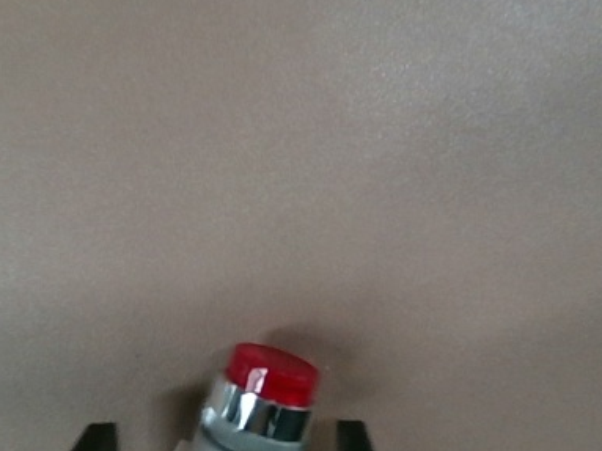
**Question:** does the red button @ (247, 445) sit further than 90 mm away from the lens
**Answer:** yep

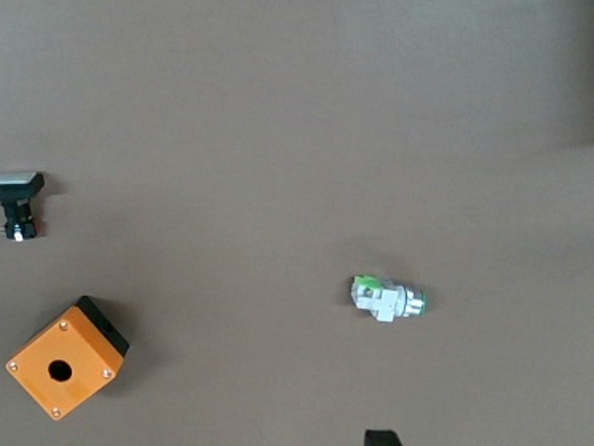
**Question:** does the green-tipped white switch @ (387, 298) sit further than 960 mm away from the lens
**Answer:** nope

